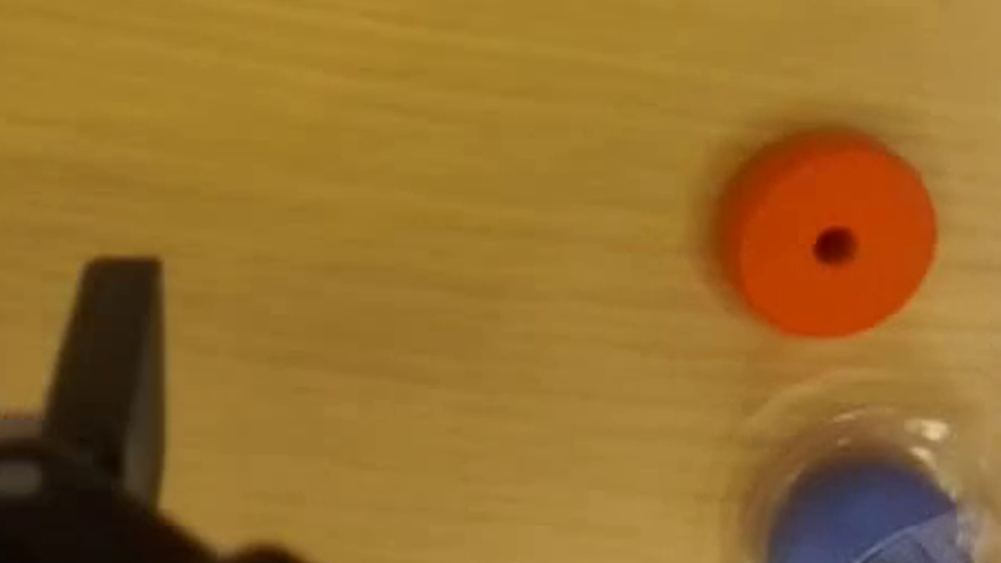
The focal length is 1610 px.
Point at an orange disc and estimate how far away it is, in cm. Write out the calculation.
Position in the image: (830, 210)
Endpoints: (722, 234), (936, 234)
Apparent size = 936 - 722 = 214 px
Real size ≈ 3.7 cm
Distance = focal length * real size / apparent size = 1610 * 3.7 / 214 = 27.8 cm
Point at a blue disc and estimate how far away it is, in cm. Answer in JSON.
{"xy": [870, 561], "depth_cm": 30.0}
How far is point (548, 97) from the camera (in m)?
0.280
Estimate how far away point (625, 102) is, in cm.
28.1
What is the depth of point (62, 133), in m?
0.277
